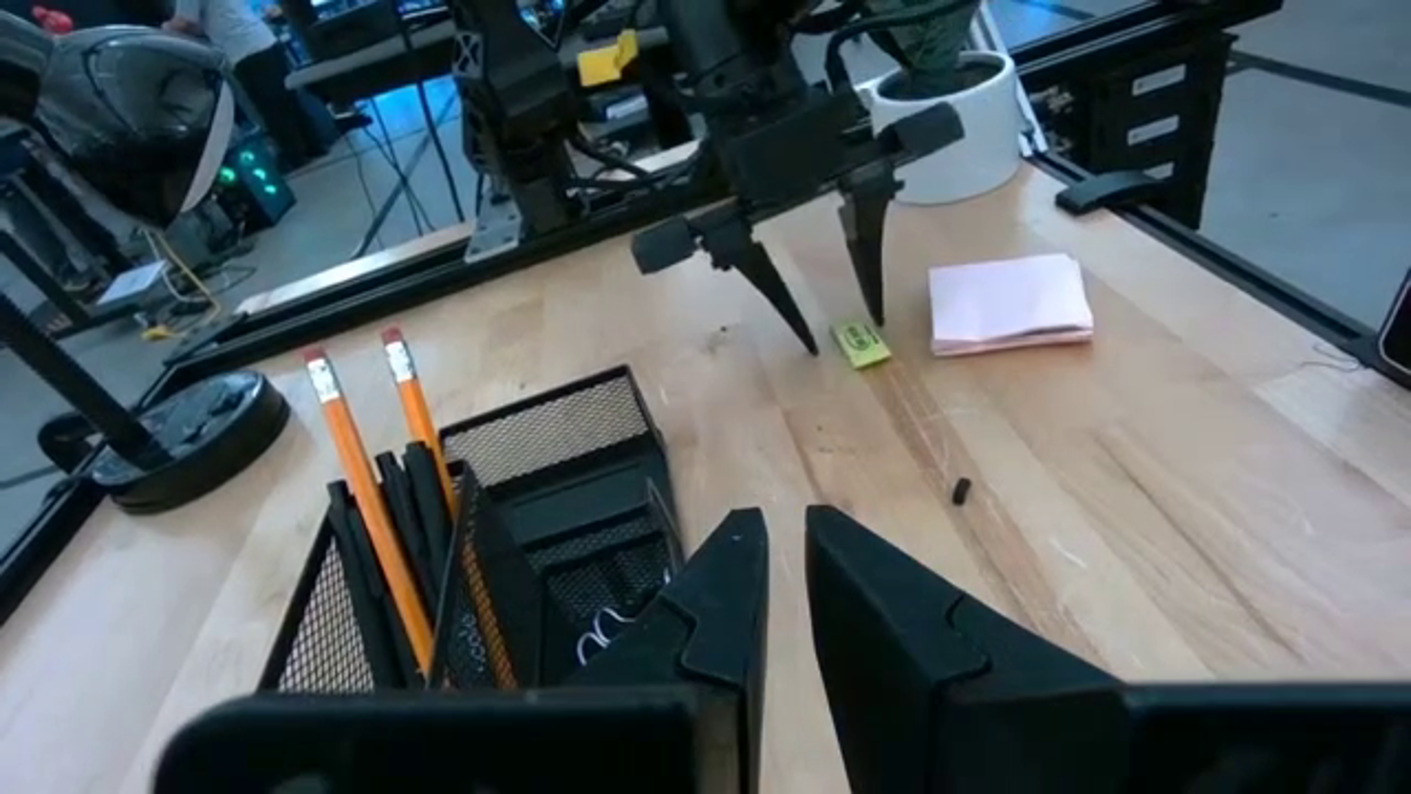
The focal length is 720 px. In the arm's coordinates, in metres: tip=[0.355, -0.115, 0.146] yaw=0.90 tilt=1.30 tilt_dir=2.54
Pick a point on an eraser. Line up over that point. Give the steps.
Eraser: pixel (858, 342)
Where the gripper would land: below the picture
Gap right in the picture ≈ 0.039 m
Gap up in the picture ≈ 0.268 m
Picture right, in the arm's axes = (cos(yaw), sin(yaw)) = (cos(0.90), sin(0.90)) = (0.622, 0.783)
Picture up, in the arm's axes = (-sin(yaw), cos(yaw)) = (-0.783, 0.622)
Move = gap right * picture right + gap up * picture up = 0.039 * (0.622, 0.783) + 0.268 * (-0.783, 0.622) = (-0.186, 0.197) m
Target = tip + move = (0.355, -0.115) + (-0.186, 0.197) = (0.169, 0.082) m
Length of the move = sqrt((-0.186)^2 + 0.197^2) = 0.271 m
Already lined up (within 0.02 m)? 0.271 >= 0.02, so no
